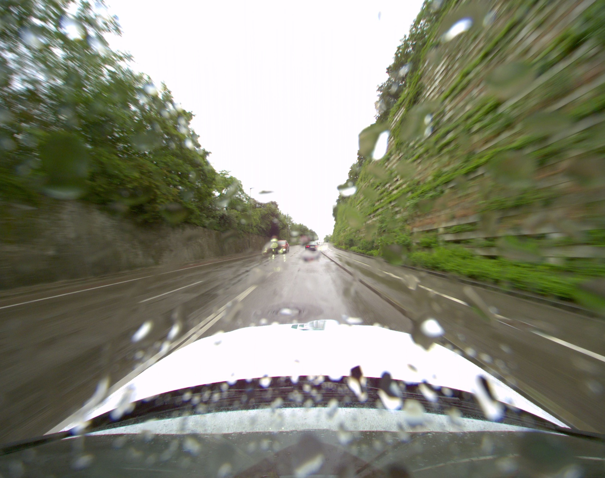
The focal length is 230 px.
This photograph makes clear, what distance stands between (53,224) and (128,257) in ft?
10.3

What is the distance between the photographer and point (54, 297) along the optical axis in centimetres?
650

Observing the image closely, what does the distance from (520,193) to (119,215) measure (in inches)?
629

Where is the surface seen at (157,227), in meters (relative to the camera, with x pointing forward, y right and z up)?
(13.37, -8.79, 0.56)

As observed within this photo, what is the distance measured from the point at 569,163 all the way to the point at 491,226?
7.92 ft

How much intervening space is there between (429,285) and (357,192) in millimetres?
34299

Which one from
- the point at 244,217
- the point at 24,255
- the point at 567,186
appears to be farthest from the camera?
the point at 244,217

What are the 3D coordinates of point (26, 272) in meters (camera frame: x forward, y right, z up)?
(7.15, -8.86, -1.08)

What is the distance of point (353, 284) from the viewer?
7827mm

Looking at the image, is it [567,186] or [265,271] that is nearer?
[567,186]

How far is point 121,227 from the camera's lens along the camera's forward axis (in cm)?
1101

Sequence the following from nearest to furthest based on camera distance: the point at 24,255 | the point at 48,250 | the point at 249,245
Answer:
the point at 24,255, the point at 48,250, the point at 249,245

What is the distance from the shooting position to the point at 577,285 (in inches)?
172

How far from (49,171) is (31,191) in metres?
1.82

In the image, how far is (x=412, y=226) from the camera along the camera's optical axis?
42.2ft

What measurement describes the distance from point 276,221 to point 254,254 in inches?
492

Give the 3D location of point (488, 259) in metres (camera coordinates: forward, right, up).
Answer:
(7.74, 6.22, -0.74)

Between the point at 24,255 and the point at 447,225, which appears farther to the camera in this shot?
the point at 447,225

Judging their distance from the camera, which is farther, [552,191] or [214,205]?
[214,205]

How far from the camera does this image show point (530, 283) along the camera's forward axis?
5228 mm

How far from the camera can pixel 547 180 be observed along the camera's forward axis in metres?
5.92

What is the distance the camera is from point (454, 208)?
9.48 metres

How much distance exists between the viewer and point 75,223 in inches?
352
